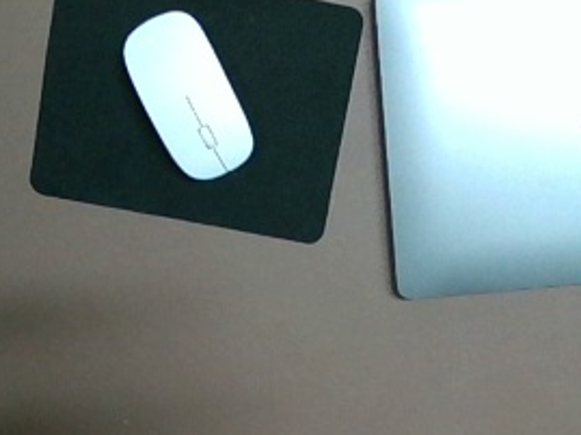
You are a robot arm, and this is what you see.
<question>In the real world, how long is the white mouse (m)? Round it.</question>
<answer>About 0.11 meters</answer>
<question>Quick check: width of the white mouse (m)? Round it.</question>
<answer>About 0.06 meters</answer>
